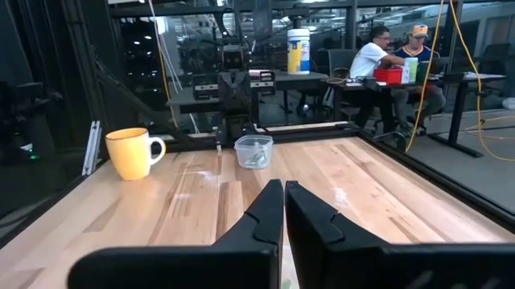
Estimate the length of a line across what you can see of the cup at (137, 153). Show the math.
Actual size ≈ 11.7 cm
Endpoints: (131, 128), (143, 177)
Size in pixels = √((143 - 131)² + (177 - 128)²) = 50 px
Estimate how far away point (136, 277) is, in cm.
3.6
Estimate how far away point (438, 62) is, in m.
2.563
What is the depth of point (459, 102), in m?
2.731
